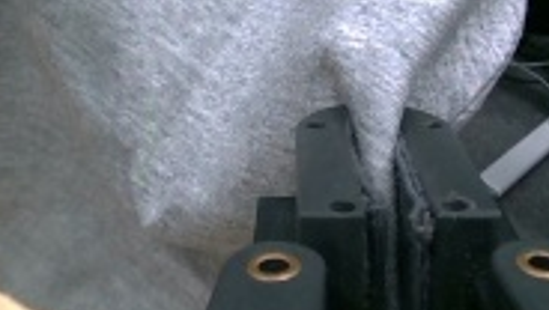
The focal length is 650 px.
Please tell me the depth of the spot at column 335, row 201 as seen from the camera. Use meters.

0.078 m

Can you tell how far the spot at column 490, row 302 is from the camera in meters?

0.068 m

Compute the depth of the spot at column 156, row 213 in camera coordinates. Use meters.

0.155 m

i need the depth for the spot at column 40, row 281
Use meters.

0.221 m

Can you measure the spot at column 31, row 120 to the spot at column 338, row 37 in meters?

0.128 m

